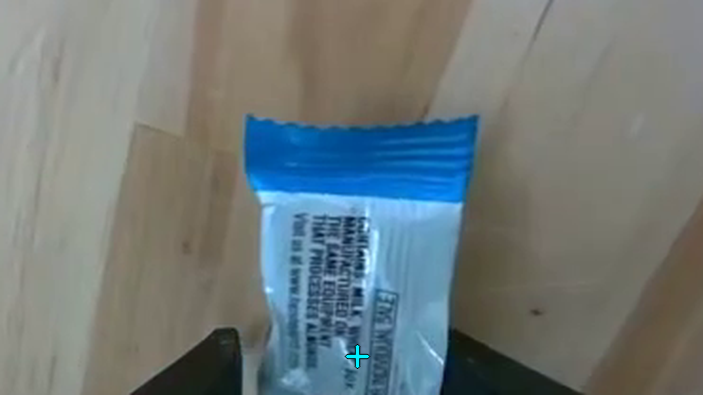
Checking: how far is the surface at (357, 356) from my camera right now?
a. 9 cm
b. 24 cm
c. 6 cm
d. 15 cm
a
